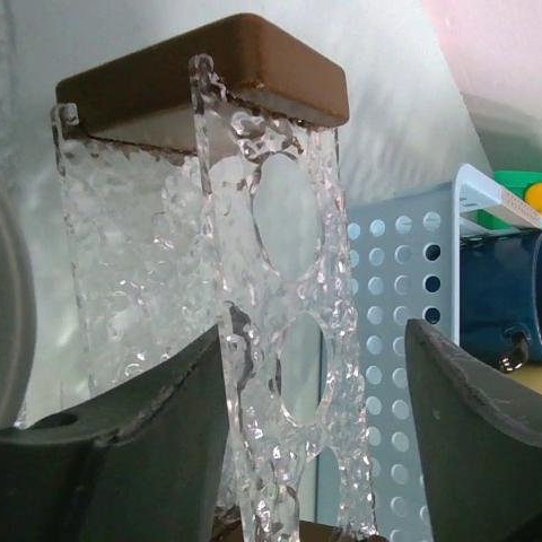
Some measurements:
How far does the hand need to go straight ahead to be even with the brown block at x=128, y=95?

Around 34 mm forward.

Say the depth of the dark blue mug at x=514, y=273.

Approximately 312 mm.

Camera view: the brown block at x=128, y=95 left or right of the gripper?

Pretty sure it's left.

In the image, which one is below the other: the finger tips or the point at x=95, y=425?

In the image, the point at x=95, y=425 is below the finger tips.

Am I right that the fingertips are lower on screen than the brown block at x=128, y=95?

Yes.

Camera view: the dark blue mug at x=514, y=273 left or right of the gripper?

That's right.

